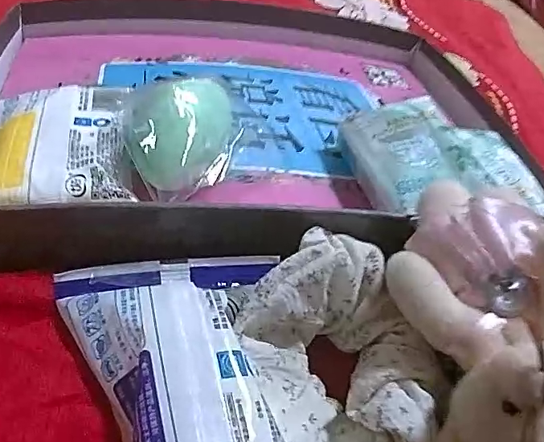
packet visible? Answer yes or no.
yes

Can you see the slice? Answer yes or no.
no

